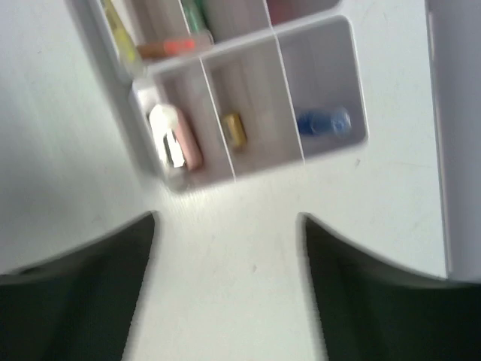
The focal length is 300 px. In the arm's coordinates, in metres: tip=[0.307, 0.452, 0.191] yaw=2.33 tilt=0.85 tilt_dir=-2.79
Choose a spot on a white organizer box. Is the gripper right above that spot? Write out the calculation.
White organizer box: at (269, 58)
Where the gripper would land: (183, 191)
Error right in the picture ≈ 0.057 m
Error up in the picture ≈ 0.101 m
Picture right, in the arm's axes = (cos(yaw), sin(yaw)) = (cos(2.33), sin(2.33)) = (-0.688, 0.725)
Picture up, in the arm's axes = (-sin(yaw), cos(yaw)) = (-0.725, -0.688)
Move = error right × picture right + error up × picture up = 0.057 × (-0.688, 0.725) + 0.101 × (-0.725, -0.688) = (-0.112, -0.028) m
Goal = tip + move = (0.307, 0.452) + (-0.112, -0.028) = (0.195, 0.424) m
Distance to move = √((-0.112)² + (-0.028)²) = 0.115 m
Lined up (within 0.02 m)? 0.115 ≥ 0.02, so no
